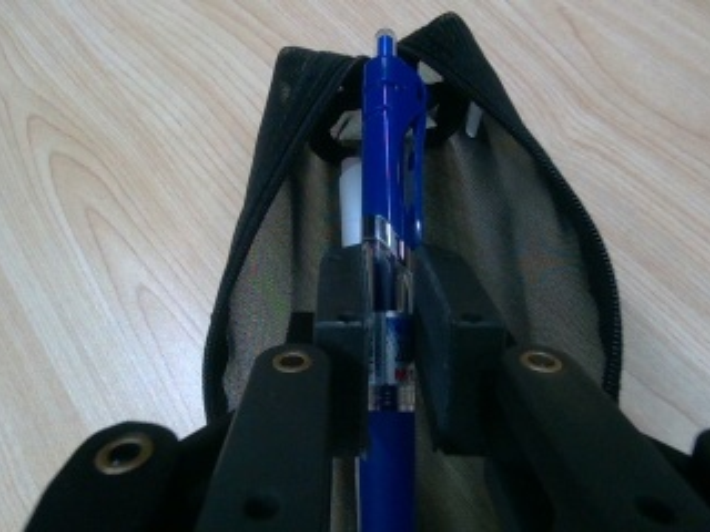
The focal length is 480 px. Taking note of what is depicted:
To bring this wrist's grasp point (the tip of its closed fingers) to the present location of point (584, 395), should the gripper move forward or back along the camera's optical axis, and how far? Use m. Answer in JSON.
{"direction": "back", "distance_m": 0.047}

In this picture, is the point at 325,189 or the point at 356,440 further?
the point at 325,189

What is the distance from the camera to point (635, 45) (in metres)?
0.21

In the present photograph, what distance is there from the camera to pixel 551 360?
0.07 meters

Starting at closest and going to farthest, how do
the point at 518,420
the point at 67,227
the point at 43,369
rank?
the point at 518,420 < the point at 43,369 < the point at 67,227

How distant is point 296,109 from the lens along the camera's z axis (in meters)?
0.14

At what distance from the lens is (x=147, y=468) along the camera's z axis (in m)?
0.06

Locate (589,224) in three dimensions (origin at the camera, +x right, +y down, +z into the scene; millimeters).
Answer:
(52, -9, 108)

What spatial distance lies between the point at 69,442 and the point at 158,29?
0.661 ft

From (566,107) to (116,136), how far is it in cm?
20.5

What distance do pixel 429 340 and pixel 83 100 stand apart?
232 millimetres

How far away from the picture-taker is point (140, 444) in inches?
2.35

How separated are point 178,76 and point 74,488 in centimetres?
22.4

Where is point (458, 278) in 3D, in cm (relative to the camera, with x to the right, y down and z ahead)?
(1.9, 0.2, 9.0)

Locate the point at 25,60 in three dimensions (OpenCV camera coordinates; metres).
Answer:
(-0.175, -0.109, 0.250)

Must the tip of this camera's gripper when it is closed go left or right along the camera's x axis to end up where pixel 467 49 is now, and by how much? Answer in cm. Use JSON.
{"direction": "right", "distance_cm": 2.6}

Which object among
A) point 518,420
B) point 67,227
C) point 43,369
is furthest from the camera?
point 67,227

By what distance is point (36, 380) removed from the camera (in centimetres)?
19.3

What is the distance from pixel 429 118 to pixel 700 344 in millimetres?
130

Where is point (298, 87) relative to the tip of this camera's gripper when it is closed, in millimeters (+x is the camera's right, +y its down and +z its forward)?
(-23, -60, 31)

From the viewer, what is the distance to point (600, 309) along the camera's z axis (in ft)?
0.36

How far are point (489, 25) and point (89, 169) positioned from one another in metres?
0.20

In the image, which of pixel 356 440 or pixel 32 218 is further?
pixel 32 218

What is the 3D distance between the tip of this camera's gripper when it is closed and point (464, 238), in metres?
0.09

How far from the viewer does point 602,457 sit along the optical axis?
0.179 feet

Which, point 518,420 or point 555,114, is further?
point 555,114

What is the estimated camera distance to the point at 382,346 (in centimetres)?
9.7
